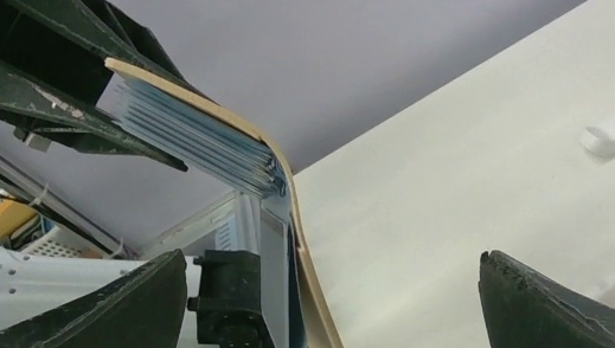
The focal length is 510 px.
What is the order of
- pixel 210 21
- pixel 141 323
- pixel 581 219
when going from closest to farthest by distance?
pixel 141 323, pixel 581 219, pixel 210 21

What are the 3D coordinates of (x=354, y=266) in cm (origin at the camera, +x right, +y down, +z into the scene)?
(5.5, 10.7, 58.2)

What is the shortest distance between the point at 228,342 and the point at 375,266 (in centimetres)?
18.8

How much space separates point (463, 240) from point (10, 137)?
1.897ft

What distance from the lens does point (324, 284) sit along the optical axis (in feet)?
1.940

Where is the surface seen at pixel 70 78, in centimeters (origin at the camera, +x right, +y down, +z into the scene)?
(-10.6, -4.2, 23.8)

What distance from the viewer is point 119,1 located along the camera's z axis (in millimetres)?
615

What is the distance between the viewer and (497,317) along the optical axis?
0.420 ft

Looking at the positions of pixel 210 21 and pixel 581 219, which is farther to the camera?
pixel 210 21

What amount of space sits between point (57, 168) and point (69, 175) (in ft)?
0.060

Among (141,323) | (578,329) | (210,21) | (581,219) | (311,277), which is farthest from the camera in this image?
(210,21)

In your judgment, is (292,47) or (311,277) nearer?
(311,277)

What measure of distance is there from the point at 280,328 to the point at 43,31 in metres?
0.159

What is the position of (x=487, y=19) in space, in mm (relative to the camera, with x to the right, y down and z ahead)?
(247, -211, 699)

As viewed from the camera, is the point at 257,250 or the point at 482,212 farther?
the point at 257,250

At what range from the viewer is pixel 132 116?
0.178 m

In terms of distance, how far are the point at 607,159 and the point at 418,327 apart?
0.830ft

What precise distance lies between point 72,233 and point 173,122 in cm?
66.6

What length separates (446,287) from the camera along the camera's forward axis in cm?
50.2

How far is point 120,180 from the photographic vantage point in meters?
0.766

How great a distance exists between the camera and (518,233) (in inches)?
19.59

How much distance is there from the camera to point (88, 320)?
0.308 feet

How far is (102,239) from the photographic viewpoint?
79.0cm
